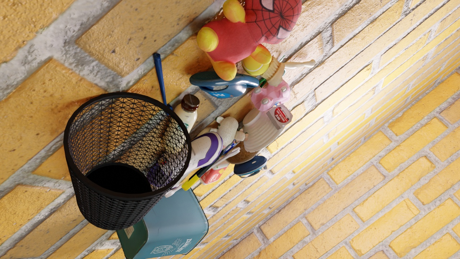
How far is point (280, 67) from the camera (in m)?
0.851
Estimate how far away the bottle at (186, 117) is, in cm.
79.2
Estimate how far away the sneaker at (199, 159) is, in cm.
90.5
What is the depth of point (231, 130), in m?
0.929
